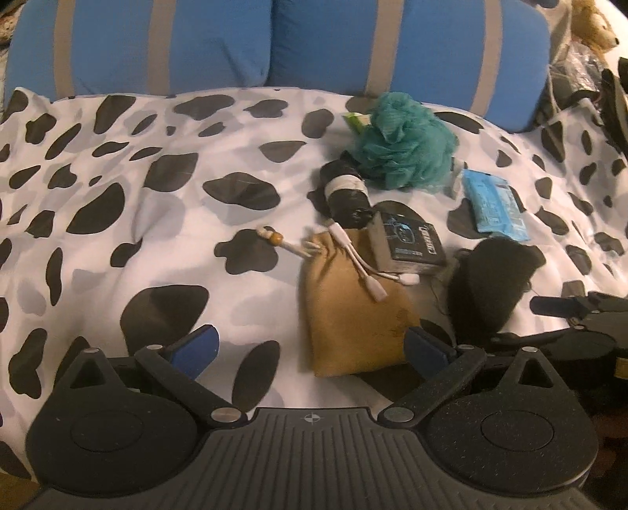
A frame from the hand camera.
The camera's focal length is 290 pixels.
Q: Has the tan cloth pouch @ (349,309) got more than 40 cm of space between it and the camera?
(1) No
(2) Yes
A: (1) No
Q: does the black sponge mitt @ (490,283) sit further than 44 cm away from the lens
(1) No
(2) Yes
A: (1) No
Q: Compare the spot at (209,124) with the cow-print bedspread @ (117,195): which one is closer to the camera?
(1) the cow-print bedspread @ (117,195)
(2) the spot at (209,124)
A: (1) the cow-print bedspread @ (117,195)
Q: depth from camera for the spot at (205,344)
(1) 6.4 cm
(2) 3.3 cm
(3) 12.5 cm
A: (3) 12.5 cm
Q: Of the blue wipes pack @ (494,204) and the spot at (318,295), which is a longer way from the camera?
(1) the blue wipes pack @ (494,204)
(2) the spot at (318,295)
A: (1) the blue wipes pack @ (494,204)
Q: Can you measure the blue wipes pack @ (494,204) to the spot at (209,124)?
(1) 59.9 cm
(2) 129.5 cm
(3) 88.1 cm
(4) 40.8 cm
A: (4) 40.8 cm
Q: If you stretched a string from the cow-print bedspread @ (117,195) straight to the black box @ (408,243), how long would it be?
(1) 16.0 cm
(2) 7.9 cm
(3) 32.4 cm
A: (3) 32.4 cm
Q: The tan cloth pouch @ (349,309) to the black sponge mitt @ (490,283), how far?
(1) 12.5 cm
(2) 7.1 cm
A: (1) 12.5 cm
